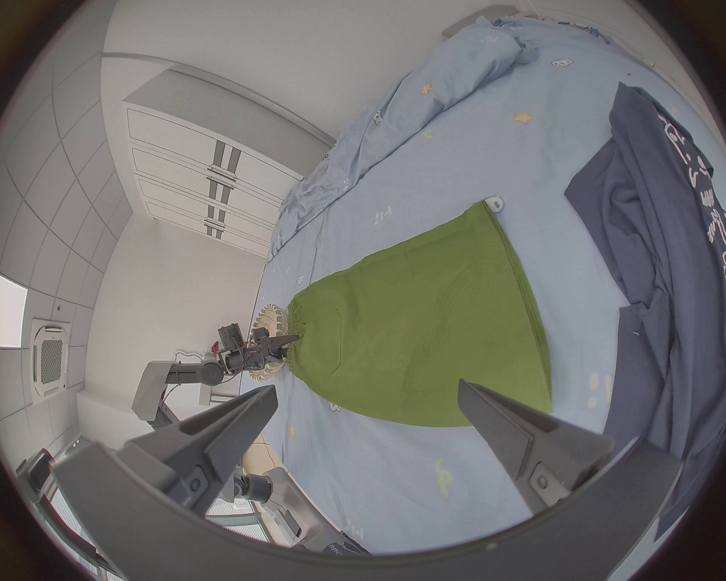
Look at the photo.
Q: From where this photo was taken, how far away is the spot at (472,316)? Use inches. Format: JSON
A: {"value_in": 8.2}
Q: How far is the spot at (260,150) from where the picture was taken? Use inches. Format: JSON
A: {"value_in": 40.4}
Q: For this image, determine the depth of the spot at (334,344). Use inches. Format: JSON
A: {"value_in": 14.5}
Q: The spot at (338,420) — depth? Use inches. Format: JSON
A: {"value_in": 13.3}
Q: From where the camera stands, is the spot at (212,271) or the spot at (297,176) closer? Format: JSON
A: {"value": "spot at (297,176)"}
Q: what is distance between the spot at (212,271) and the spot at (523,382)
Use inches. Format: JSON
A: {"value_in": 147.6}
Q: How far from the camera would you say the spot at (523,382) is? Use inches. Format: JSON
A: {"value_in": 5.6}
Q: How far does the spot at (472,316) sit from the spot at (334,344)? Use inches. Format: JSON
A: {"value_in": 9.9}
